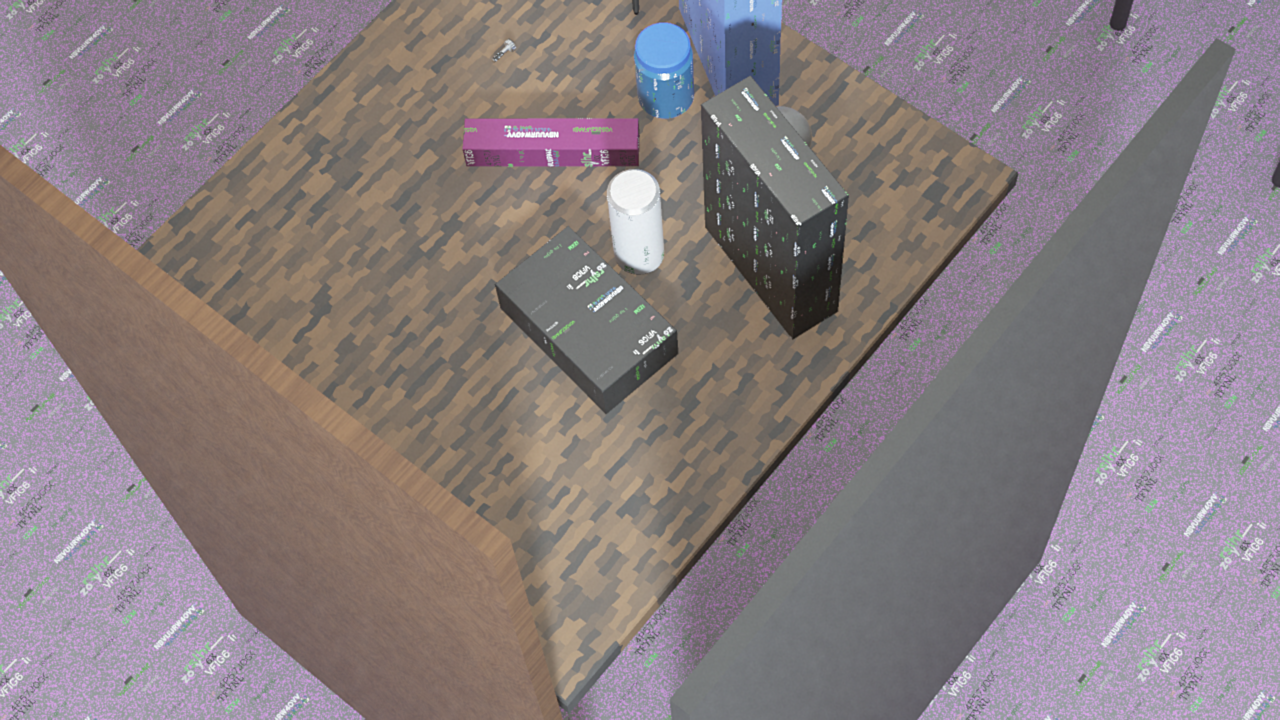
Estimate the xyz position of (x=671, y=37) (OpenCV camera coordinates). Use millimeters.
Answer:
(33, -341, 2140)

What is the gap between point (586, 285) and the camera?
2068mm

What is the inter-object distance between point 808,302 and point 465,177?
16.39 inches

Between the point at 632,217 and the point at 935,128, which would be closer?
the point at 632,217

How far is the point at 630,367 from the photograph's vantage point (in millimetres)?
2025

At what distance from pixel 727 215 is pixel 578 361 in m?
0.21

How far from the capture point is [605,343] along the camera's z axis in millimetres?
2038

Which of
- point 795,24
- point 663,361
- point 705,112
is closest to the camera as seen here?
point 705,112

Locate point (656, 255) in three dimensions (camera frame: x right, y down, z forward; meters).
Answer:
(0.017, -0.109, 2.108)

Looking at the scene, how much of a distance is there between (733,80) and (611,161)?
0.16 metres

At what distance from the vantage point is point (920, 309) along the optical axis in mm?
3144

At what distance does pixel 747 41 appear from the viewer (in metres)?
2.09

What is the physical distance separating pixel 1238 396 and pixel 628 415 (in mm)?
1349

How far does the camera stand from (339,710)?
2907 mm

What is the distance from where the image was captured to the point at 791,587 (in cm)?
158.9

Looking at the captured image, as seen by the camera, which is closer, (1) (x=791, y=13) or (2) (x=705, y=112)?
(2) (x=705, y=112)

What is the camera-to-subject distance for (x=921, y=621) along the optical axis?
229.9cm
